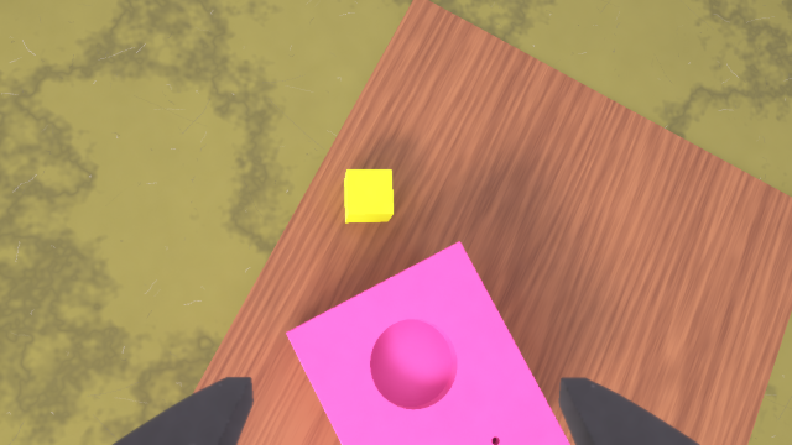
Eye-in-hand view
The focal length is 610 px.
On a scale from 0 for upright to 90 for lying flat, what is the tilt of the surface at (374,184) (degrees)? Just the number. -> 90
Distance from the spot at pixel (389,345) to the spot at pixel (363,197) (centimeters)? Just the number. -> 10
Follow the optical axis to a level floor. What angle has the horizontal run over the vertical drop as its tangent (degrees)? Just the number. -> 13
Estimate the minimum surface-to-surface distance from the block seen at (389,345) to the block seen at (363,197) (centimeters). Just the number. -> 4
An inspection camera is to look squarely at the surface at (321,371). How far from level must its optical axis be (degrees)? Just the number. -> 90
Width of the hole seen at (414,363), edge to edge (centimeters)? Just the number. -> 5
